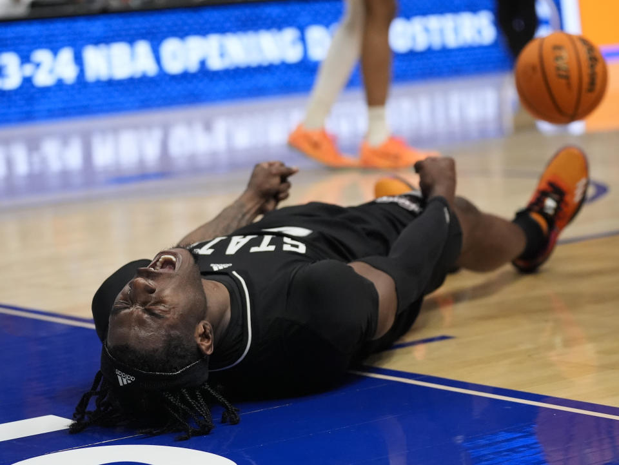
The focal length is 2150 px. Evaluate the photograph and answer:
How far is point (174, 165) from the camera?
1396cm

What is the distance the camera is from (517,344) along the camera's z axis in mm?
5230

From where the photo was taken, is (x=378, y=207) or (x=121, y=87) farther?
(x=121, y=87)

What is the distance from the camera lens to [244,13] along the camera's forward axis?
22062mm

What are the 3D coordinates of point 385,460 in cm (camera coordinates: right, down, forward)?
(13, 40, 374)

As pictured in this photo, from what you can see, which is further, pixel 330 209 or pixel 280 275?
pixel 330 209

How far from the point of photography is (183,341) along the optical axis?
13.2 feet

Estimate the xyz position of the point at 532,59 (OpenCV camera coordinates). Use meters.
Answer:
(0.93, -0.73, 8.98)

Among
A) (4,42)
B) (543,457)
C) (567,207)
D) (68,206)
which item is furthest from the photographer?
(4,42)

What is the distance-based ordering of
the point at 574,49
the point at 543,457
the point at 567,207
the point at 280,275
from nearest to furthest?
the point at 543,457 → the point at 280,275 → the point at 567,207 → the point at 574,49

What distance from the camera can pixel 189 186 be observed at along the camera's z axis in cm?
1184

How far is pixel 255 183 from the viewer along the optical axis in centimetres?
640

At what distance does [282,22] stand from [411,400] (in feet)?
59.7

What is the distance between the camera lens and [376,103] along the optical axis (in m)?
11.9

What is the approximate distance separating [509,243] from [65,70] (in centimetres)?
1426

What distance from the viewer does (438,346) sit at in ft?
17.5

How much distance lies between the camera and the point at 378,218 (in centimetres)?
571

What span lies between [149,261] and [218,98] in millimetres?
17922

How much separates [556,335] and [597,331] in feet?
0.34

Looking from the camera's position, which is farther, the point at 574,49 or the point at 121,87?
the point at 121,87

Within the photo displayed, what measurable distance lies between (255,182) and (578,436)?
2.69m

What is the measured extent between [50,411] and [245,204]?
1849 mm

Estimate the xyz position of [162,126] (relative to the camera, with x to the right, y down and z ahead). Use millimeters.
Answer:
(-1306, -937, 19016)
